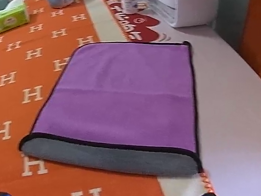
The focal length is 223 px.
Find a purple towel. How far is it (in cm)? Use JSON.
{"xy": [123, 98], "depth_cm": 42.4}
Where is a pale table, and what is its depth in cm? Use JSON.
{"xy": [244, 83], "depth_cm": 42.1}
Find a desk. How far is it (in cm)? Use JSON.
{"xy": [244, 105], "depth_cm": 38.6}
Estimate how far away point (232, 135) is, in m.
0.350
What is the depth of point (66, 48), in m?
0.573
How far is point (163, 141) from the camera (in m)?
0.356
